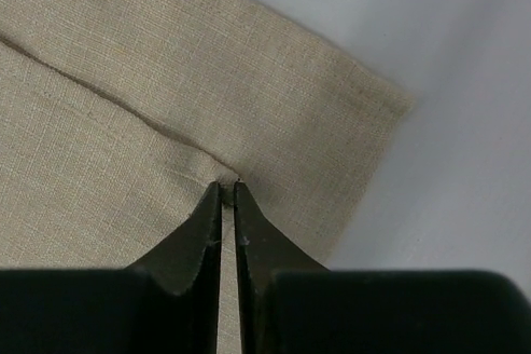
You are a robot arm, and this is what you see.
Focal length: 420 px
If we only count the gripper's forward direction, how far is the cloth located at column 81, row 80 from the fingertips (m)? About 0.031 meters
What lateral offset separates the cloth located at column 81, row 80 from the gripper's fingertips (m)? Left: 0.052 meters
